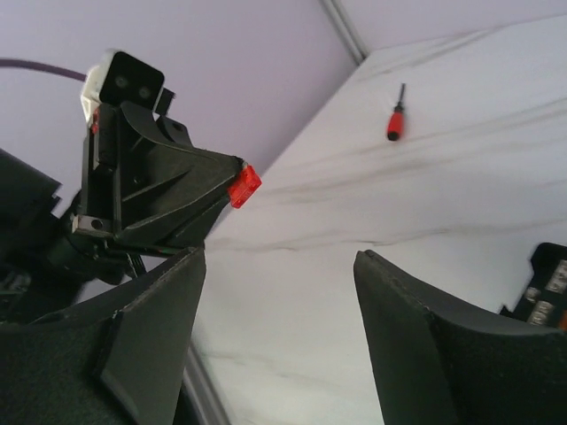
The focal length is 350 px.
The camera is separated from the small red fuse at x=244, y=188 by 16.3 centimetres.
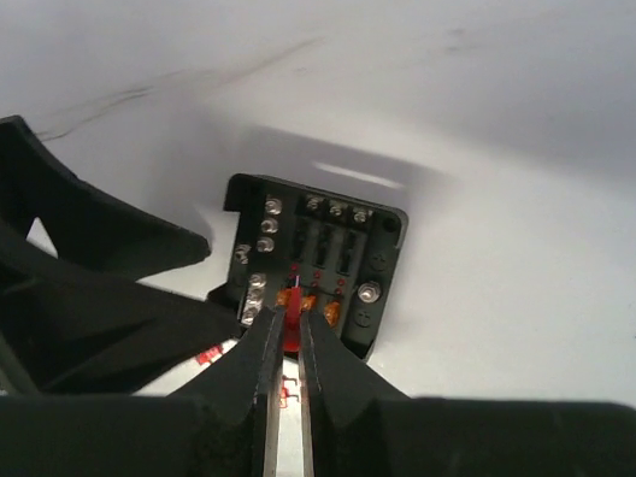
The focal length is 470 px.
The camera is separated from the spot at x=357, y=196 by 24.9 centimetres.
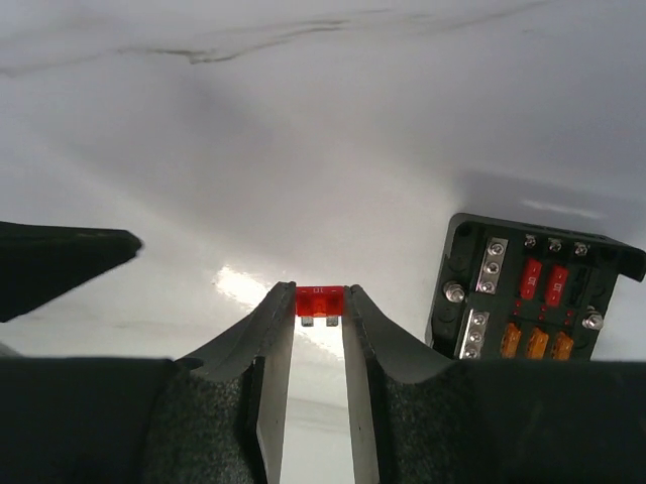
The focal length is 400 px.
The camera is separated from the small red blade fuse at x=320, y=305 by 14.7 centimetres.
